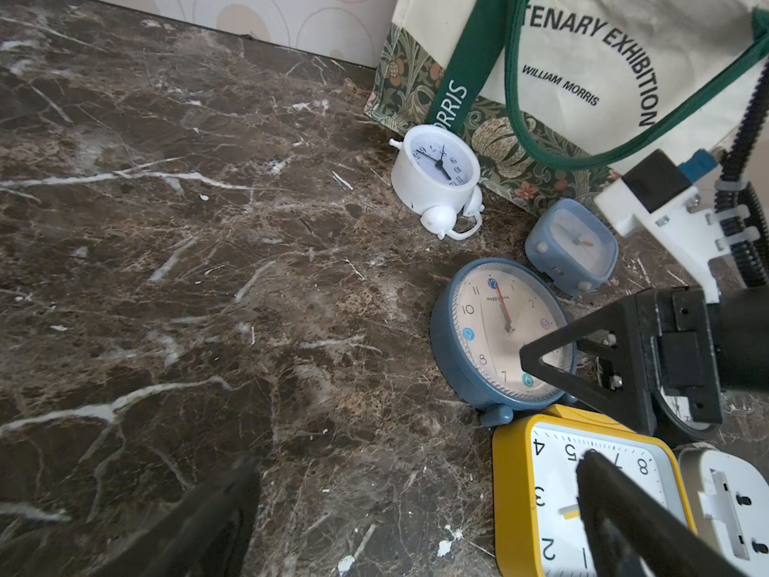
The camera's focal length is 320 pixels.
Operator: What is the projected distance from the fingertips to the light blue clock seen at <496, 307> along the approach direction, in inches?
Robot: 7.0 inches
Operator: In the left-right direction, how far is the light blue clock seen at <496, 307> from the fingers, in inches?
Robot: 2.7 inches to the right
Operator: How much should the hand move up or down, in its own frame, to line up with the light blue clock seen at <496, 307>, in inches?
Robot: 2.0 inches down
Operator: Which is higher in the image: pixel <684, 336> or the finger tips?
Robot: pixel <684, 336>
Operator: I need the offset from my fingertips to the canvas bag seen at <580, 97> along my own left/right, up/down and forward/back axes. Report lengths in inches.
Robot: 5.9 inches to the right, 4.0 inches up and 11.0 inches forward
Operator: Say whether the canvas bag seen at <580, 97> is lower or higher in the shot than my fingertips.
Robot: higher
